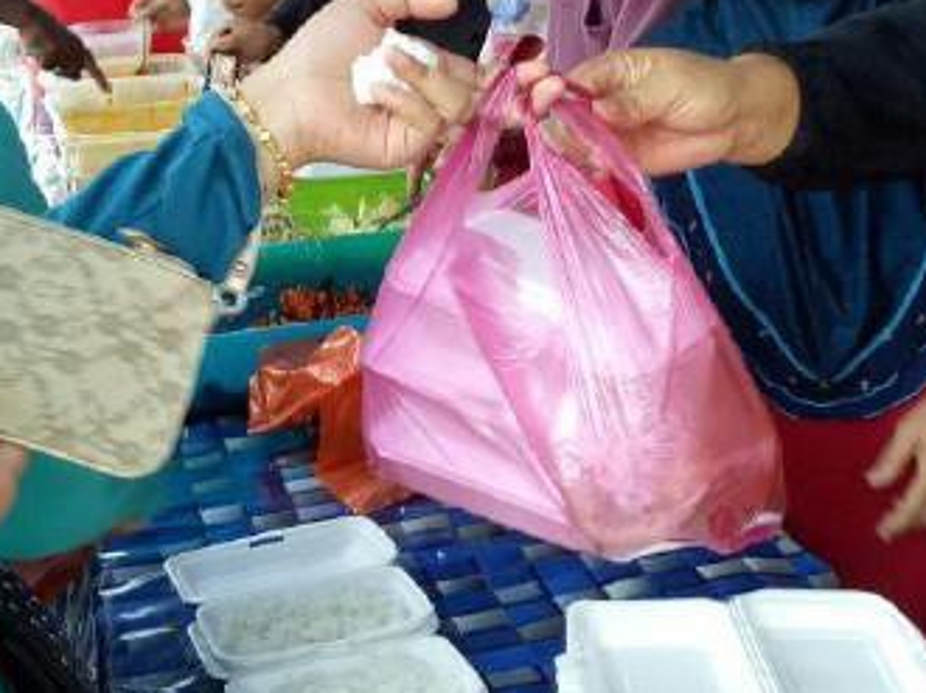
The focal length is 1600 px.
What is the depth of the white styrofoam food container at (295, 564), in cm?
162.7
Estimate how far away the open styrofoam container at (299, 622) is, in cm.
148.9
